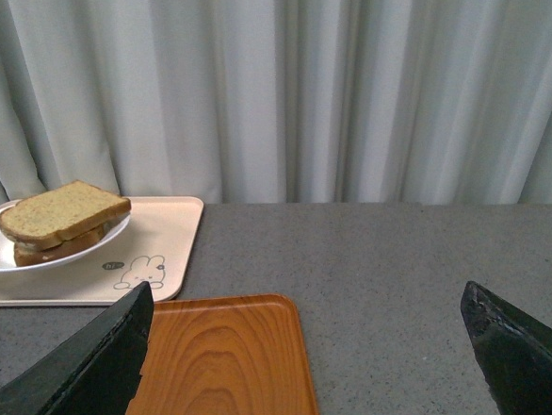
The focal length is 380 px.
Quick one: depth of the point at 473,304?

The camera is 9.6 cm from the point at 473,304.

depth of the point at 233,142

I'd say 66.9 cm.

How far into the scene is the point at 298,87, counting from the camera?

About 63.9 cm.

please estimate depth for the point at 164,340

Approximately 43.1 cm.

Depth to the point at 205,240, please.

Maybe 61.5 cm.

